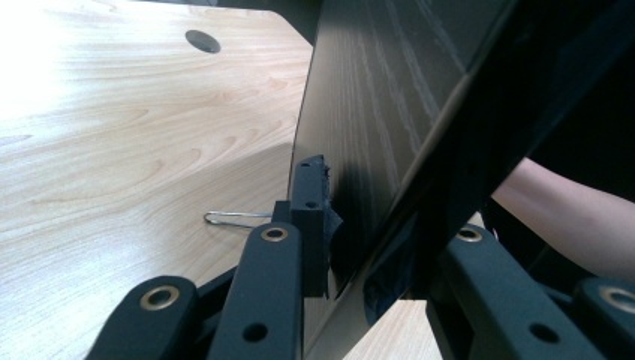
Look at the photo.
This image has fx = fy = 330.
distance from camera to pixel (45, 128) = 26.0 cm
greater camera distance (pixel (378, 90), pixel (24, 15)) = Pixel (24, 15)
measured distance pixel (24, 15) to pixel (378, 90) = 40.9 cm
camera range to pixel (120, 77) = 33.3 cm
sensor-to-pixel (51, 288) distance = 20.0 cm
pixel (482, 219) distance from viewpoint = 56.9 cm
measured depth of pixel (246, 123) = 39.3 cm
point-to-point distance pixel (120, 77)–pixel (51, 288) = 22.2 cm
